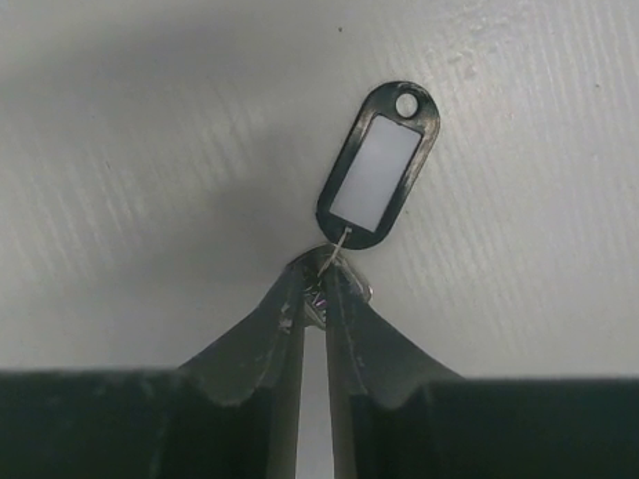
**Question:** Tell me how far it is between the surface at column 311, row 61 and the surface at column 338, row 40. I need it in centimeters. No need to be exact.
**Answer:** around 1 centimeter

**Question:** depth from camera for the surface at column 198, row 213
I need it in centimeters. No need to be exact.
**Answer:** around 15 centimeters

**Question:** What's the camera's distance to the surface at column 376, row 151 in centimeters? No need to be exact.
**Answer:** around 15 centimeters

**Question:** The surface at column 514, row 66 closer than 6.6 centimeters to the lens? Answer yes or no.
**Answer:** no

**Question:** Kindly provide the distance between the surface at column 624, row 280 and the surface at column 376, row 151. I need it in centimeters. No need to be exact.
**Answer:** around 8 centimeters

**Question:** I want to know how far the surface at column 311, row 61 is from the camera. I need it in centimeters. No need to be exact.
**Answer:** around 14 centimeters

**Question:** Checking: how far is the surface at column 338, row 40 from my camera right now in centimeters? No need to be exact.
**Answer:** around 14 centimeters

